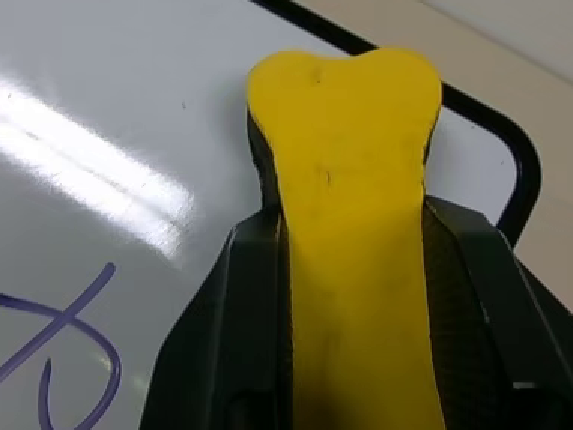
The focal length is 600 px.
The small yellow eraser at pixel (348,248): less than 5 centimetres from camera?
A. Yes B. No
B
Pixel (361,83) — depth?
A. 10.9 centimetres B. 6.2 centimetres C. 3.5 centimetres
A
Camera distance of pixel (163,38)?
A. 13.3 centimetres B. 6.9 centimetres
A
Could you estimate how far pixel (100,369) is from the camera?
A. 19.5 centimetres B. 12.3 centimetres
B
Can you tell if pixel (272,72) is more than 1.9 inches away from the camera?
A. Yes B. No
A
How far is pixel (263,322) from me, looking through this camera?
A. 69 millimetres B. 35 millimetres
A
